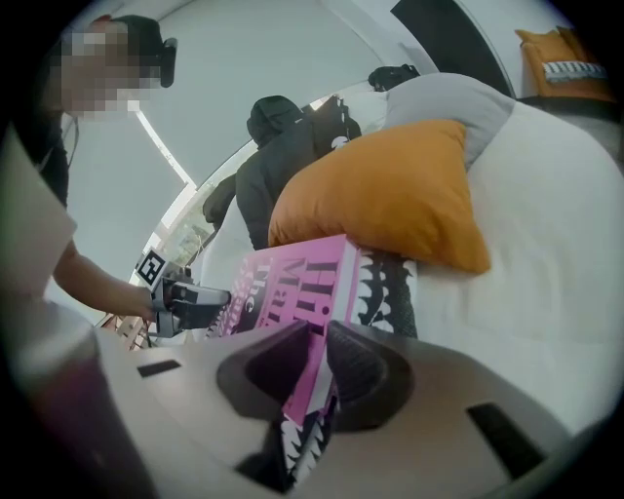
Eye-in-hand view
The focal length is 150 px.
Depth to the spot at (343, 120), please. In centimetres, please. 29.4
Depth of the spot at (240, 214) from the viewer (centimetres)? 46.5
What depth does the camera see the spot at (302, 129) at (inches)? 15.4
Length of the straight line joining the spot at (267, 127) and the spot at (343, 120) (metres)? 0.459
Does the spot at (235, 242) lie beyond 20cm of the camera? yes
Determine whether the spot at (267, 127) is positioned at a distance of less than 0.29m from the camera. no
